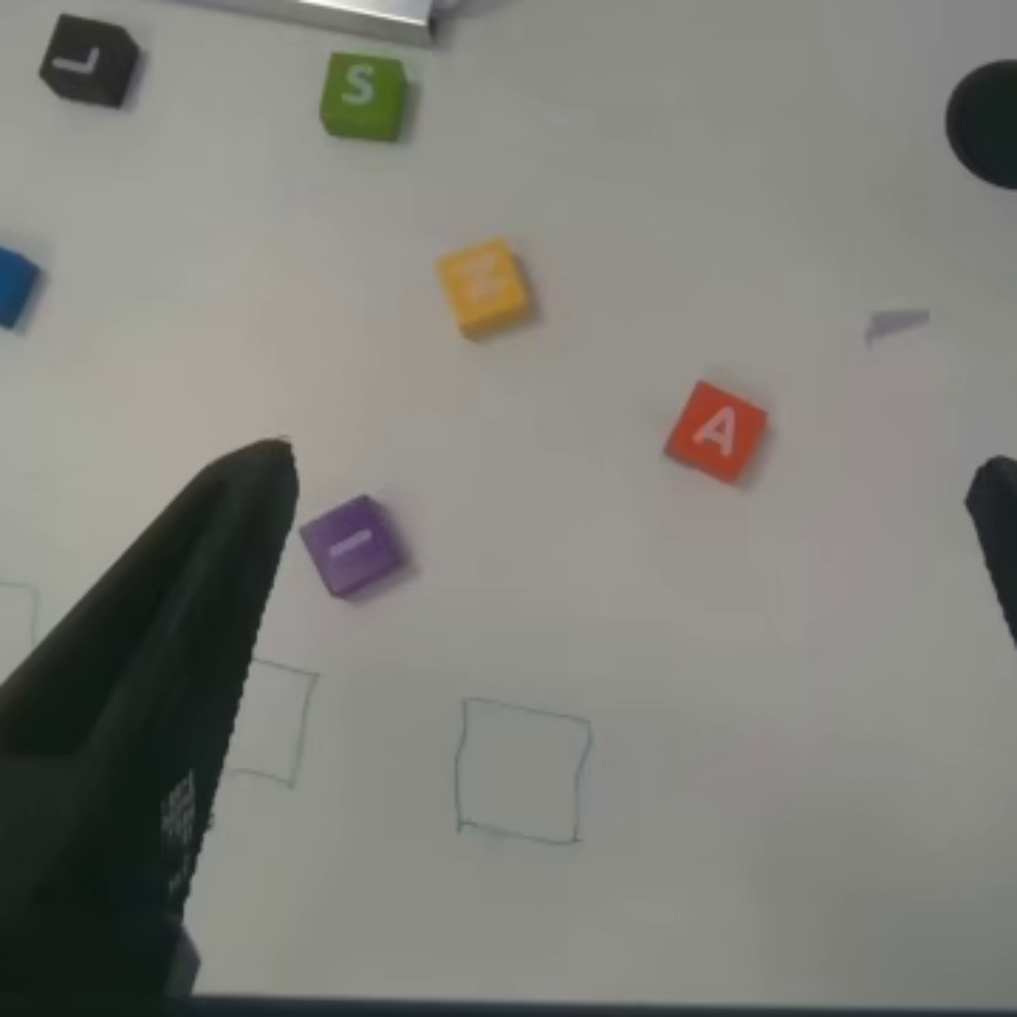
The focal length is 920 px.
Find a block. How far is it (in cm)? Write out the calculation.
Pixel: (716, 430)
Endpoints: (680, 416), (755, 450)
Apparent span = sqrt((755 - 680)^2 + (450 - 416)^2) = 82 px
True span ≈ 3.2 cm
Depth = focal length * true span / apparent span = 920 * 3.2 / 82 = 35.9 cm
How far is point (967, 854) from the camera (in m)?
0.346
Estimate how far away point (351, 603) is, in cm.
36.3
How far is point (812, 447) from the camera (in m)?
0.369
